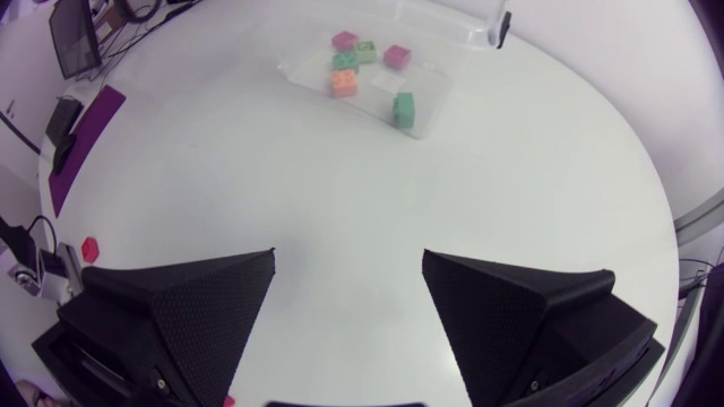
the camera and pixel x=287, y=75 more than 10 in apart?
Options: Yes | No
Yes
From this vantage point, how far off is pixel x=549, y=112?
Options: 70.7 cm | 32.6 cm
32.6 cm
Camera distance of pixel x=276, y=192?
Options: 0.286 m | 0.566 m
0.286 m
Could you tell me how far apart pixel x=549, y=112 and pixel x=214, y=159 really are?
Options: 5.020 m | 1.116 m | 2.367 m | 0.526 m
0.526 m
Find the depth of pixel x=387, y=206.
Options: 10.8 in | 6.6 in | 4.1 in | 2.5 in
10.8 in
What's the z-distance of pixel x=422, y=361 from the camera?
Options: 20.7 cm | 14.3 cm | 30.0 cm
20.7 cm
